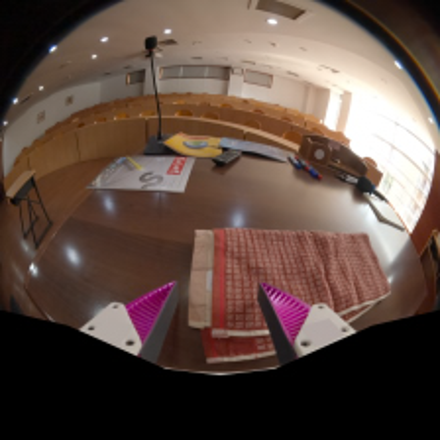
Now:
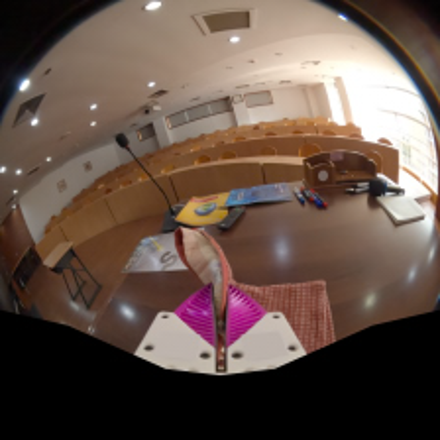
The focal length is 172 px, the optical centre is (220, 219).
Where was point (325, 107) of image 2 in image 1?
[320, 109]
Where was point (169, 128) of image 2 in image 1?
[159, 79]
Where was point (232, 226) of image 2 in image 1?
[229, 164]
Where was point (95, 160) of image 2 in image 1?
[78, 95]
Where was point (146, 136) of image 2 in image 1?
[134, 81]
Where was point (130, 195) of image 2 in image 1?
[101, 132]
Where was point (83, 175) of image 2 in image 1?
[62, 109]
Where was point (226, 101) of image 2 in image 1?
[226, 70]
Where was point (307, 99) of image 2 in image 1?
[306, 96]
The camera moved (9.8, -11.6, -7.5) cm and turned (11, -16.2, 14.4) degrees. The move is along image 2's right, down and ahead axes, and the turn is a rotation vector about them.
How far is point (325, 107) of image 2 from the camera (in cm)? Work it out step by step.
Match in image 1: (320, 109)
Lens distortion: too large to triangulate
Estimated depth ≈ 437.6 cm
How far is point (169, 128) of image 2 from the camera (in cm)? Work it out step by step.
Match in image 1: (159, 79)
Lens distortion: too large to triangulate
Estimated depth ≈ 648.9 cm
